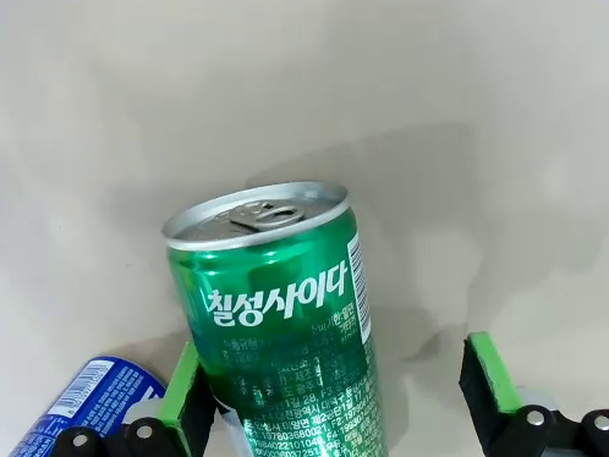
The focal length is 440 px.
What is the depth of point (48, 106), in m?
0.14
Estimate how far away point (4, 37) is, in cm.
12.7
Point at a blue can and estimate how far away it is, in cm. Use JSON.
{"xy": [99, 400], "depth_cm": 14.2}
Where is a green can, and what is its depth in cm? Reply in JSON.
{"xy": [286, 341], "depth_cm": 10.2}
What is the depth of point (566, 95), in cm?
12.1
